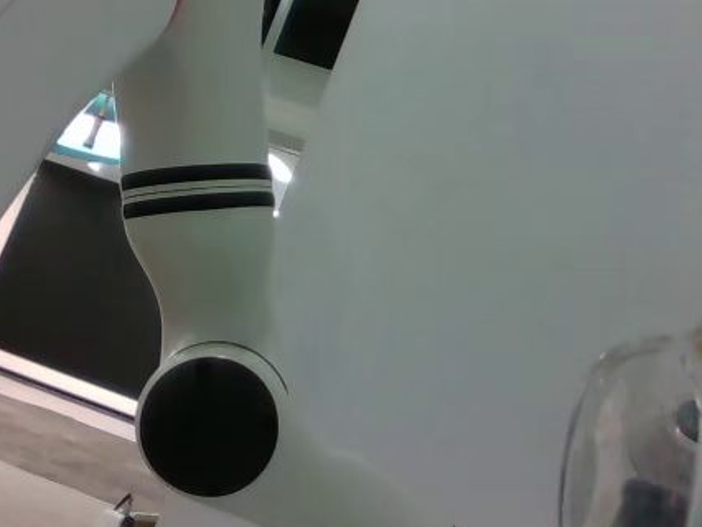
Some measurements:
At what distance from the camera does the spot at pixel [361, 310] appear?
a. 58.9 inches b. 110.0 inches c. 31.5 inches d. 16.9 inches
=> c. 31.5 inches
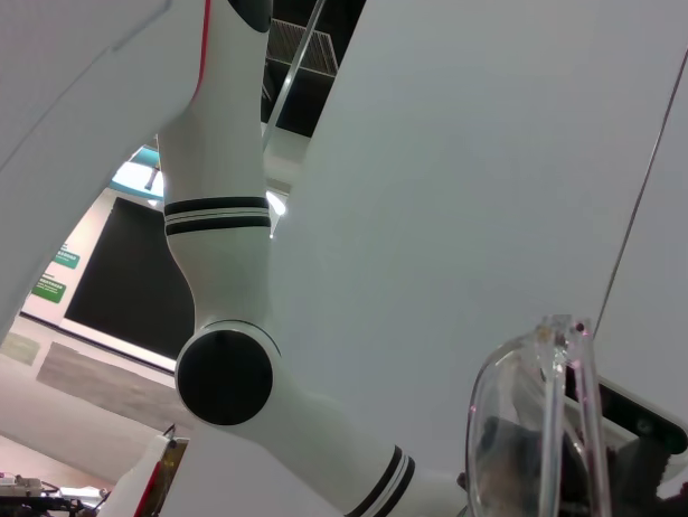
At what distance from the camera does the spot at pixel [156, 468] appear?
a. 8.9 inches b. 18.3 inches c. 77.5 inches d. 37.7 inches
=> c. 77.5 inches
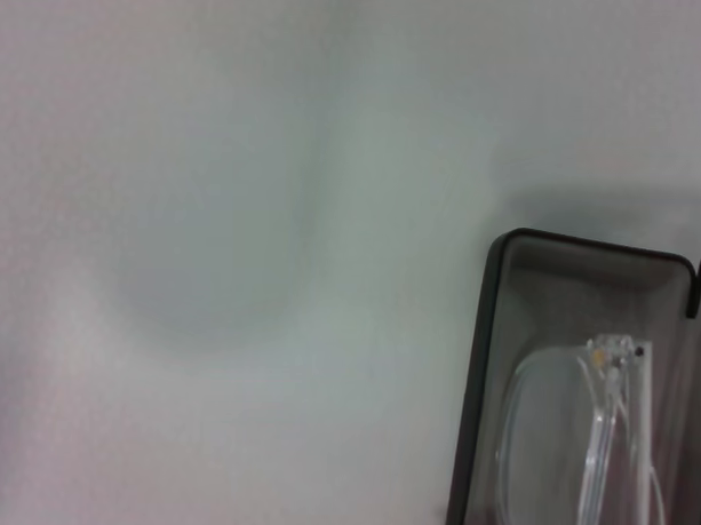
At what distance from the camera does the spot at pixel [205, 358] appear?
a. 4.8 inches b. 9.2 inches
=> b. 9.2 inches
